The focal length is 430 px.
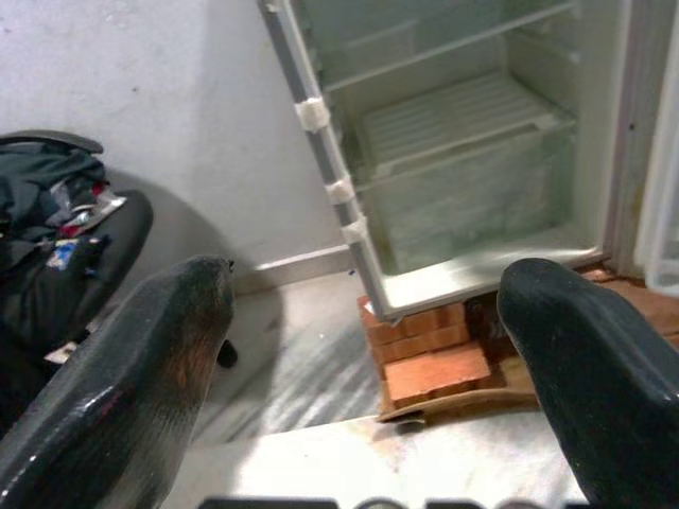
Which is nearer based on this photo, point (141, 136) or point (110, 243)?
point (110, 243)

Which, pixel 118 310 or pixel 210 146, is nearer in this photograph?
pixel 118 310

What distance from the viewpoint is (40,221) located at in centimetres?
83.5

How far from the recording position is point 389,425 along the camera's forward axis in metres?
0.875

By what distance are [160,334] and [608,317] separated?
69mm

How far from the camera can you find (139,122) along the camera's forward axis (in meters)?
1.009

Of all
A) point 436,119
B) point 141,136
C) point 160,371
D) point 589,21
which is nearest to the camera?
point 160,371

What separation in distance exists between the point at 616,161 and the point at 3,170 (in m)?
1.097

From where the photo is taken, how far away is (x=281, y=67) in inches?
20.40

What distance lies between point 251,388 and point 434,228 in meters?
0.596

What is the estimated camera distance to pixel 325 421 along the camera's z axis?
925 mm

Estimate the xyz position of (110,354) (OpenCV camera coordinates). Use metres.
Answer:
(-0.033, 0.014, 0.061)

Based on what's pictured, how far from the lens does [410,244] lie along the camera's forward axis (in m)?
0.819

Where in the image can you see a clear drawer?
(467, 200)

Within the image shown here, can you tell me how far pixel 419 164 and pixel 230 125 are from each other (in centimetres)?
51.6

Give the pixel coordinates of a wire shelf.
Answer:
(456,111)

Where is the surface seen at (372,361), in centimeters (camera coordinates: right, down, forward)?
(7.1, 25.0, 100.9)

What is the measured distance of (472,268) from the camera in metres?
0.813

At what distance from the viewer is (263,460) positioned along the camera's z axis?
89.4 centimetres
